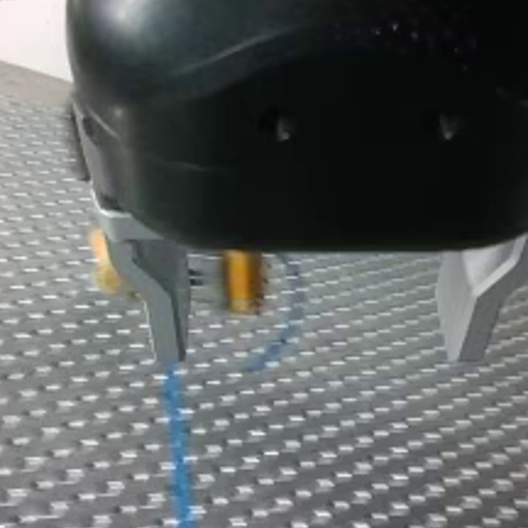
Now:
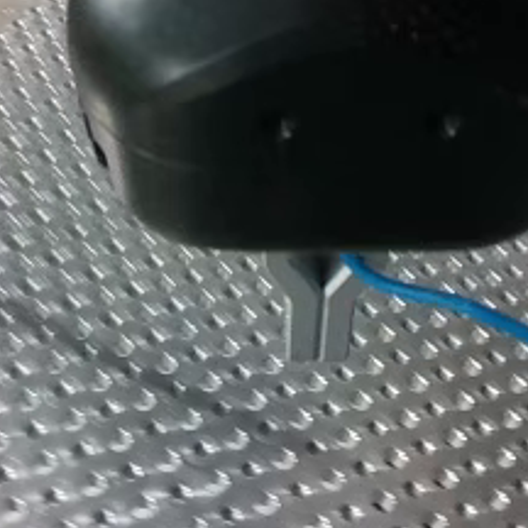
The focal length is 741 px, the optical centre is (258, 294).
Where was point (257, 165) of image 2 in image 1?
on the gripper
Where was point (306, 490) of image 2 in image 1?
out of view
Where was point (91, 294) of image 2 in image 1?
out of view
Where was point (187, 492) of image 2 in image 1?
out of view
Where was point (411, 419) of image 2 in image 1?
out of view
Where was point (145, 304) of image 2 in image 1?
out of view
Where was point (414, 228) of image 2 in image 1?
on the gripper
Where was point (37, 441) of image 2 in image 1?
out of view
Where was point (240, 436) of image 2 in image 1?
out of view
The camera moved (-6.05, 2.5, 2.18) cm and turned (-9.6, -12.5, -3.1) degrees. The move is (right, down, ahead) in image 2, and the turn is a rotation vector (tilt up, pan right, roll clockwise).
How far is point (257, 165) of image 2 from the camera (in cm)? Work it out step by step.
In image 1: it moves with the camera, so can't triangulate
Depth ≈ 8.5 cm
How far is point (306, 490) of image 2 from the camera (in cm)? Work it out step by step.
In image 1: out of view, so can't triangulate
Depth ≈ 28.1 cm
